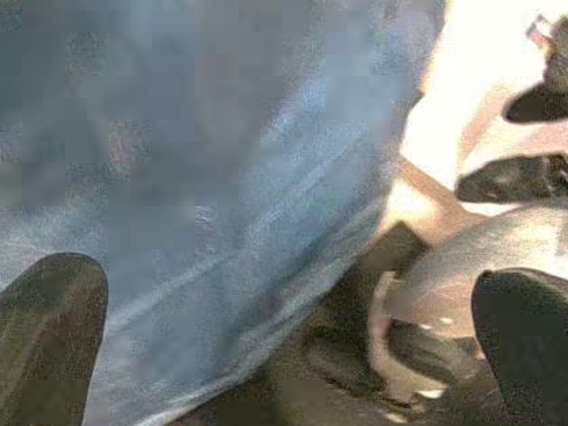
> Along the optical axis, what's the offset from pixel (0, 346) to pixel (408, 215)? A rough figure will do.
Close to 83 cm.
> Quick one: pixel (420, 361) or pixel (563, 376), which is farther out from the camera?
My answer is pixel (420, 361).
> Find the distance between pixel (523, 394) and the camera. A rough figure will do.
Looks like 9 cm.
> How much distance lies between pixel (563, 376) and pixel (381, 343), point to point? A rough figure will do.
It's about 48 cm.
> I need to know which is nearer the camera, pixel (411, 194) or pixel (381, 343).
I'd say pixel (381, 343).
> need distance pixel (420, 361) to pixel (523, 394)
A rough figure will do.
44 cm or so.
